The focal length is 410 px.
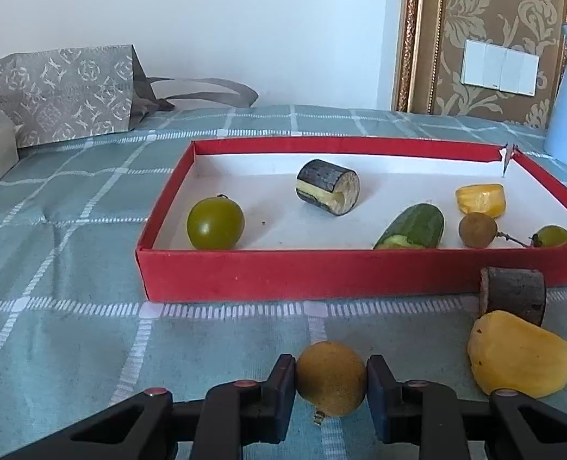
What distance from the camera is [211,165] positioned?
0.361 metres

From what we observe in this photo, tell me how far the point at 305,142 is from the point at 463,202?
15.0 cm

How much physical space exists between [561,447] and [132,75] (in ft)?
1.796

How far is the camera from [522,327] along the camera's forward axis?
155 mm

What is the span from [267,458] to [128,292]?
0.131 metres

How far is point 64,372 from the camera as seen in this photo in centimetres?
16.6

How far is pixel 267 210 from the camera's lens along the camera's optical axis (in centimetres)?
30.3

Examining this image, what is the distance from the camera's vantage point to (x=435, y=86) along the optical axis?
0.695 m

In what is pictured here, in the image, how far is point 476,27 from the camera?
0.638 meters

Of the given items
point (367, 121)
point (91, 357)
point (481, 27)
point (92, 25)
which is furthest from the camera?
point (92, 25)

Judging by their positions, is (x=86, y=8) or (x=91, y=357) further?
(x=86, y=8)

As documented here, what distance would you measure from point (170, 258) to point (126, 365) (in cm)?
5.7

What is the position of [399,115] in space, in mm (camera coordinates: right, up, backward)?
(184, 188, -623)

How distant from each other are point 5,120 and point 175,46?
40.9 centimetres

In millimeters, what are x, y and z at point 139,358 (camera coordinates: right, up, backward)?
(-70, -59, -179)

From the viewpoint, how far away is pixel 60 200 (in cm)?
33.6

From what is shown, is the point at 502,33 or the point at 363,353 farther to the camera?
the point at 502,33

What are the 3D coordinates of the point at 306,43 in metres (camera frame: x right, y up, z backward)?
(0.037, 0.368, -0.740)

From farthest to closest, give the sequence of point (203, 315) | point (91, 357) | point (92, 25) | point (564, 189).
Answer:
point (92, 25) → point (564, 189) → point (203, 315) → point (91, 357)

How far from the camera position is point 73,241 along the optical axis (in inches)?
10.67

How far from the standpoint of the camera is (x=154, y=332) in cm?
19.6

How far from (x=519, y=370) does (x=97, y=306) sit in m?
0.219

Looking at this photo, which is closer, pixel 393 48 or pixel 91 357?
pixel 91 357
